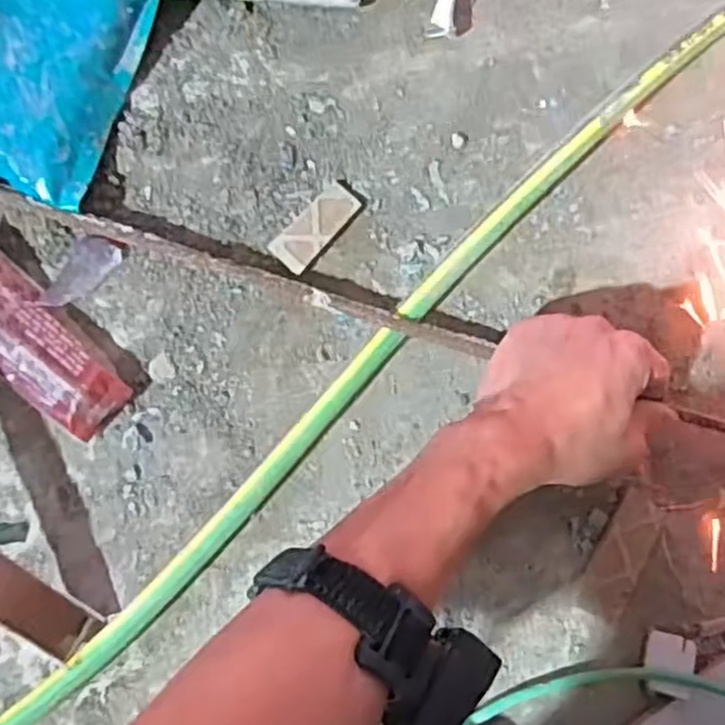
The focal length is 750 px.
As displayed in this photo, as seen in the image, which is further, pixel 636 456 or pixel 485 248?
pixel 485 248

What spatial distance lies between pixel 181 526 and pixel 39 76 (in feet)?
0.869

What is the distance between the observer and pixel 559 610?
44.8 centimetres

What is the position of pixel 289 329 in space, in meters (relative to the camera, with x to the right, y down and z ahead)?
(-0.041, -0.019, 0.465)

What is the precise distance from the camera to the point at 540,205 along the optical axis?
469 millimetres

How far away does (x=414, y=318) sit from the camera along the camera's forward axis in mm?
452

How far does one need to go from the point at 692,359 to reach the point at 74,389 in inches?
14.86

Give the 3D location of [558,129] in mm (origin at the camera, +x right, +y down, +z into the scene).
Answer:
(127, -147, 470)

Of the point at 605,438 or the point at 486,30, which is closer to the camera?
the point at 605,438

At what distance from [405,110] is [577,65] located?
0.112 metres

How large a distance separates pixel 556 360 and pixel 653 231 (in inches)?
5.42

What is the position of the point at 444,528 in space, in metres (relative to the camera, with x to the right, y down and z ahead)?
(0.038, 0.074, 0.324)

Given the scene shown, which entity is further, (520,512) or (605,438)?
(520,512)

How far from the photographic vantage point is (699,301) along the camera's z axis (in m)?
0.460

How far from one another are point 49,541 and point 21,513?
0.023m

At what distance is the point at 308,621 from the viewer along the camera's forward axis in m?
0.285

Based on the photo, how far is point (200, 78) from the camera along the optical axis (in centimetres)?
46.6

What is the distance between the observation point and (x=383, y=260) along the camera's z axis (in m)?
0.467

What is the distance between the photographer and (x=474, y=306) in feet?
1.528

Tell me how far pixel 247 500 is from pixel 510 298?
8.01 inches

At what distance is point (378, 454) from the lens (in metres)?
0.463
